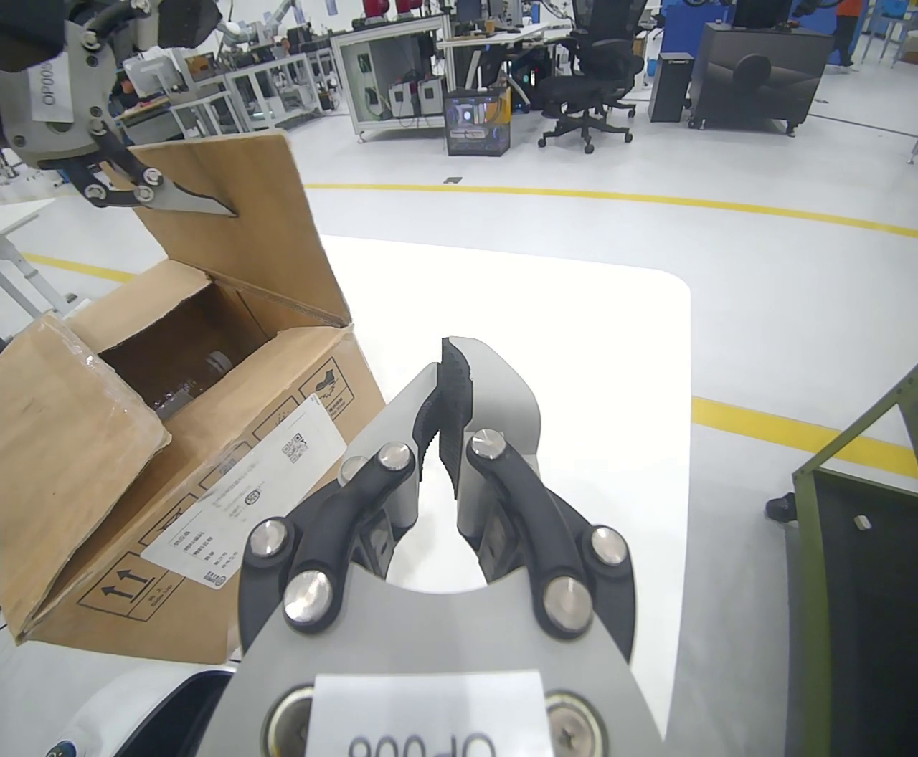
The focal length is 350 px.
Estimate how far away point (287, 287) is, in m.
0.277
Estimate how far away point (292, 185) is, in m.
0.196
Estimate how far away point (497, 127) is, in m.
2.529
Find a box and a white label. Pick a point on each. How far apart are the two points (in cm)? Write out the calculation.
Box: pixel (476, 117), depth ~ 253.4 cm
White label: pixel (269, 482), depth ~ 24.4 cm
Difference across the image ~ 201.5 cm
Depth difference = 253.4 - 24.4 = 229.0 cm
Total distance = sqrt(difference across the image**2 + depth difference**2) = sqrt(201.5**2 + 229.0**2) = 305.0 cm
